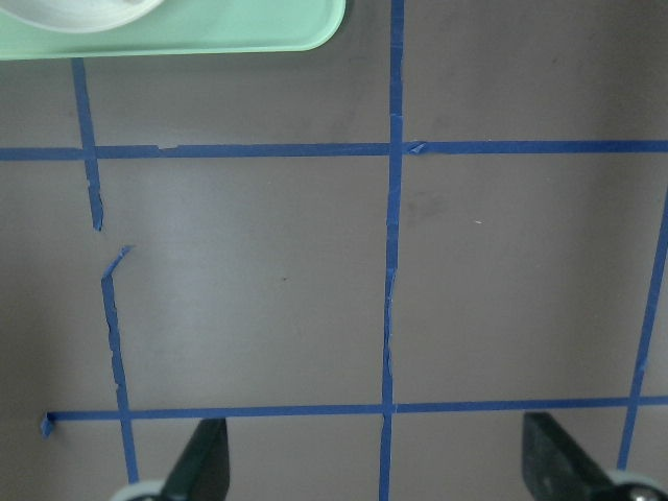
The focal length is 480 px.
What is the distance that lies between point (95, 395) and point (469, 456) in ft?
1.183

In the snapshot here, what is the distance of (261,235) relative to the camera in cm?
40.9

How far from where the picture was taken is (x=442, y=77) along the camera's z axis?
1.245 ft

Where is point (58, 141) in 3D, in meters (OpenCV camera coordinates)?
(-0.218, -0.088, 0.382)

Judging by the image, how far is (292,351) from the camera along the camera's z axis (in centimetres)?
43.9

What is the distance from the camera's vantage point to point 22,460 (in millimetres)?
459

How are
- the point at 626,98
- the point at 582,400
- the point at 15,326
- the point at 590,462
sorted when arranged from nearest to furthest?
the point at 590,462 → the point at 626,98 → the point at 15,326 → the point at 582,400

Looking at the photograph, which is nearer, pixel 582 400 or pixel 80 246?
pixel 80 246

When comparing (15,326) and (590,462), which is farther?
(15,326)

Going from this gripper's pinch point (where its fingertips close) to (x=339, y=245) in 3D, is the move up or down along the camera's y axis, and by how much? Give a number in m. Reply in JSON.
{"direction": "up", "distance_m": 0.063}

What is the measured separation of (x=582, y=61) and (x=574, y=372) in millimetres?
276

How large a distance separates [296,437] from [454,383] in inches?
6.24

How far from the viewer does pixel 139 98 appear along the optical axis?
1.231ft

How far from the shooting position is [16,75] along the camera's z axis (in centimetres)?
36.7

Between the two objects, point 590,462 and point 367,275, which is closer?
point 590,462

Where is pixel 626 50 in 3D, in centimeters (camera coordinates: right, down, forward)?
(22.9, -15.9, 37.9)

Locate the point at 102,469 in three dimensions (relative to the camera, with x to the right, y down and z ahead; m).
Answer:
(-0.224, 0.209, 0.465)

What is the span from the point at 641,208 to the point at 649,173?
0.030 meters

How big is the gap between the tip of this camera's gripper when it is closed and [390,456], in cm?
34.7

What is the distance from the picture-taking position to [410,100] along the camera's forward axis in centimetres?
38.3

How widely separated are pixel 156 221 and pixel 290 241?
112 mm

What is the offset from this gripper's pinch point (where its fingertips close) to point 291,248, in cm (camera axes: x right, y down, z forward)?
(-4.9, -6.1, 25.3)

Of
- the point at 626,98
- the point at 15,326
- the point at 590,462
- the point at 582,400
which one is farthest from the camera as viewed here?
the point at 582,400

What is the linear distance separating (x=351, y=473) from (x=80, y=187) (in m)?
0.360

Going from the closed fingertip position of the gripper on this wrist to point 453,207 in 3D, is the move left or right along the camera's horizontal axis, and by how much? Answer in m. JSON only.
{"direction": "right", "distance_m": 0.087}

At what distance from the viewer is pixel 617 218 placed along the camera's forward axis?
0.416 metres

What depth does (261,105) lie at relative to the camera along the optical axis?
38.0 cm
